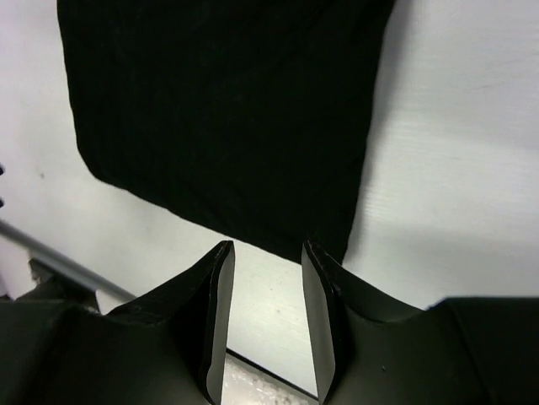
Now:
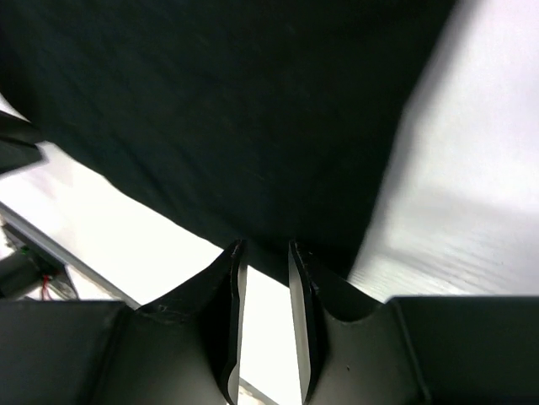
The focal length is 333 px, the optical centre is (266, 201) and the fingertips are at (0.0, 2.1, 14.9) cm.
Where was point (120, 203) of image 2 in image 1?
[182, 230]
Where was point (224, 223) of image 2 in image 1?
[265, 230]
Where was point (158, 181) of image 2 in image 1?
[213, 207]
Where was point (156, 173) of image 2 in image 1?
[211, 201]
